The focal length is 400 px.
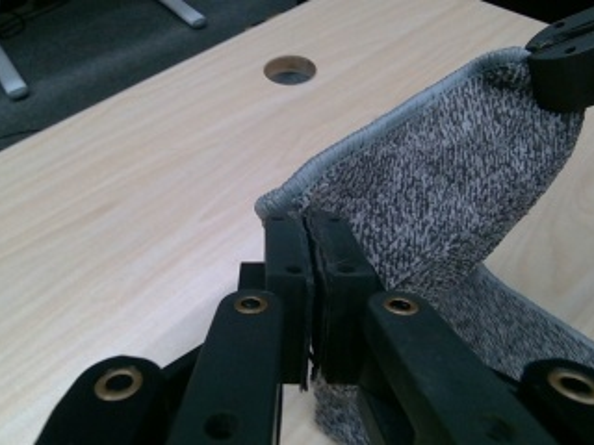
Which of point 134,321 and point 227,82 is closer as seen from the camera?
point 134,321

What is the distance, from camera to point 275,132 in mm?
331

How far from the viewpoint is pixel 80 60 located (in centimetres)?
156.2

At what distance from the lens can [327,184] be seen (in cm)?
10.6

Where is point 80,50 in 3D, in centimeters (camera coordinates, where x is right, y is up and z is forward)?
(-89.8, 71.4, 160.1)

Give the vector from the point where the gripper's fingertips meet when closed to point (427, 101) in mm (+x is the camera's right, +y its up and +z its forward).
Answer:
(42, 48, 23)

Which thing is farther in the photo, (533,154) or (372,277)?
(533,154)

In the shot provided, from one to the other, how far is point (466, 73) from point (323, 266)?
0.343 feet

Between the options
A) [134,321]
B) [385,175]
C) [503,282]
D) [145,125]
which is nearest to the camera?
[385,175]

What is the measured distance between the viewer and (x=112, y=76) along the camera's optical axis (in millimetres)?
1488

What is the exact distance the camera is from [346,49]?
410 mm

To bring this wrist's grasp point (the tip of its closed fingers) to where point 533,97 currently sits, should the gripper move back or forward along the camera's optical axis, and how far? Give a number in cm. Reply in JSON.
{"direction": "forward", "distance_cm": 3.3}

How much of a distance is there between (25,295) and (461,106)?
25.7cm

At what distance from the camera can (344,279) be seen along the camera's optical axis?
0.079m

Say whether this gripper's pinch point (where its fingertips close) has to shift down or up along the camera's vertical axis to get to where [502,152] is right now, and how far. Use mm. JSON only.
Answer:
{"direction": "up", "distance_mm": 32}

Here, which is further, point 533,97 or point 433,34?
point 433,34

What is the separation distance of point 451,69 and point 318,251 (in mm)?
364

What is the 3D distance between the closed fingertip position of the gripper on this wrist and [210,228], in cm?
16.8

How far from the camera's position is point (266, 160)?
0.312m

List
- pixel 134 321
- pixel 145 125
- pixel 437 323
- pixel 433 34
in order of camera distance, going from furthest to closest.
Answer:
pixel 433 34 > pixel 145 125 > pixel 134 321 > pixel 437 323

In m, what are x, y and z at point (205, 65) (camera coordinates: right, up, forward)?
(-0.091, 0.154, 0.390)

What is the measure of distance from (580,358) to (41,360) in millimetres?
285

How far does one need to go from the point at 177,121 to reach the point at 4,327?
0.200 m

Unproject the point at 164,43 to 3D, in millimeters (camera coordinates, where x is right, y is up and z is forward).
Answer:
(-557, 751, 1646)

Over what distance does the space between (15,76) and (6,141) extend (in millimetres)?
331

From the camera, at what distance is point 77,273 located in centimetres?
24.6

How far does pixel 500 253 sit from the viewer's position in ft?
0.871
